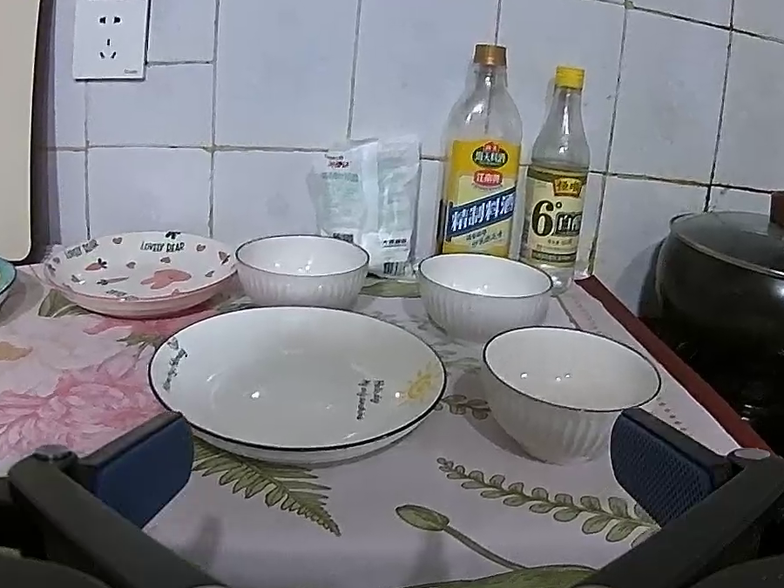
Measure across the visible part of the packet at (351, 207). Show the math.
True size ≈ 10.7 cm
Opposite edges: (315, 207), (416, 207)
Size in the image = 416 − 315 = 101 px
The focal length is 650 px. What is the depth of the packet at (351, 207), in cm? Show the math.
Depth = focal length × true size / size in the image = 650 × 10.7 / 101 = 68.9 cm
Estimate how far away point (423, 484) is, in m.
0.367
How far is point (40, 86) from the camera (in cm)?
61.5
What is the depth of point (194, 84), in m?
0.656
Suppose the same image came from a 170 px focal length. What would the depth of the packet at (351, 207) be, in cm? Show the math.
Depth = focal length × true size / size in the image = 170 × 10.7 / 101 = 18.0 cm
